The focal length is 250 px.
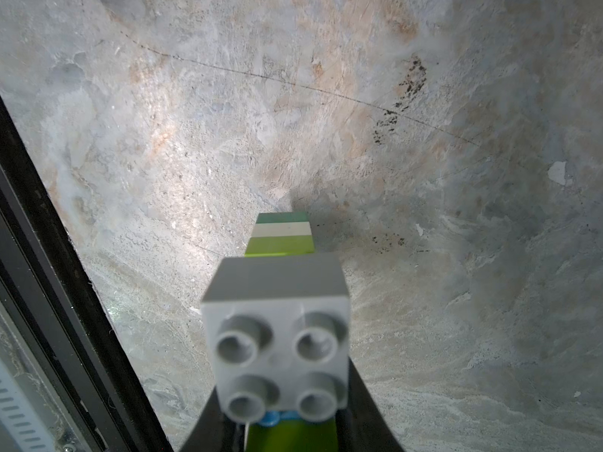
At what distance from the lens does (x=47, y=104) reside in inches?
6.70

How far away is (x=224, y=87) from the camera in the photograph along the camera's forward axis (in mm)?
174

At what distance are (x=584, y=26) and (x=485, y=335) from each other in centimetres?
24.0

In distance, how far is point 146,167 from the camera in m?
0.187

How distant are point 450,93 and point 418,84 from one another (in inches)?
0.97

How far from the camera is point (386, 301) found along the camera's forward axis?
238mm

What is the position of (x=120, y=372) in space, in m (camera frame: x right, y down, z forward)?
(-0.185, 0.140, 0.254)

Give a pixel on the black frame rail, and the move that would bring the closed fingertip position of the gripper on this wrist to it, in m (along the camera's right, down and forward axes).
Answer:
(20, 195), offset (-0.215, -0.072, 0.092)

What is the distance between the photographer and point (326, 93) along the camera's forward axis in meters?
0.180

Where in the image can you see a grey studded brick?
(277,332)

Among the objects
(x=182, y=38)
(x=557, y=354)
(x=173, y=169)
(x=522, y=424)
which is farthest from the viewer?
(x=522, y=424)

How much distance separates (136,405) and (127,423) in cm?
2.0

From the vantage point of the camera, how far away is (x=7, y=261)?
0.658ft

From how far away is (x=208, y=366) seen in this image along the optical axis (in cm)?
25.0

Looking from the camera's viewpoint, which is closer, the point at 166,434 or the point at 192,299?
the point at 192,299

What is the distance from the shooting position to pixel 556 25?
6.92 inches

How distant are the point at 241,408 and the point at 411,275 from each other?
20.4 centimetres

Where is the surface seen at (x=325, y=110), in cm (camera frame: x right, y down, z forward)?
(1.7, -7.7, 18.3)

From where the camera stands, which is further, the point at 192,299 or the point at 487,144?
the point at 192,299
